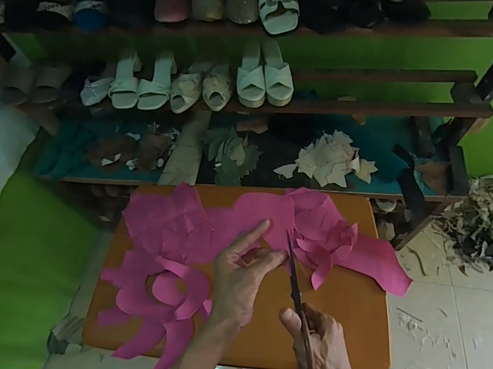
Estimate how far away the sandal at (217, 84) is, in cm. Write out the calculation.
Endpoints: (218, 63), (218, 111)
Physical size ≈ 14.9 cm
Apparent size = 111 - 63 = 48 px
Focal length ≈ 290 px
Distance = focal length * physical size / apparent size = 290 * 14.9 / 48 = 90.0 cm
